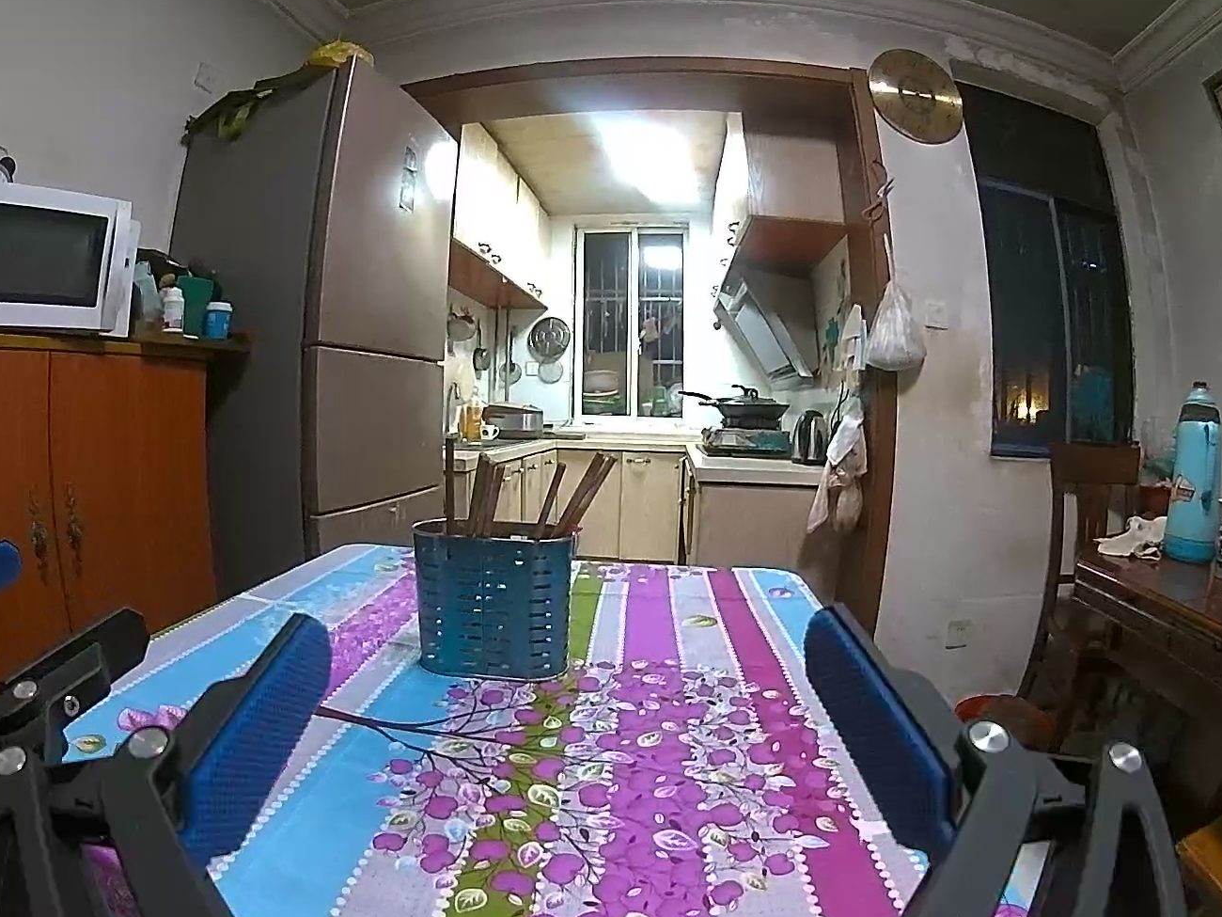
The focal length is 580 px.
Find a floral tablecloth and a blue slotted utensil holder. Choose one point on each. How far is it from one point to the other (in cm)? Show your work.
Floral tablecloth: pixel (623, 852), depth ~ 28.7 cm
Blue slotted utensil holder: pixel (493, 600), depth ~ 51.1 cm
Difference across the image ~ 14.7 cm
Depth difference = 51.1 - 28.7 = 22.4 cm
Total distance = sqrt(difference across the image**2 + depth difference**2) = sqrt(14.7**2 + 22.4**2) = 26.8 cm
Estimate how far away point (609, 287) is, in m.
3.92
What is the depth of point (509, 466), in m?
2.55
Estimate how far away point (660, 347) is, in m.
3.93
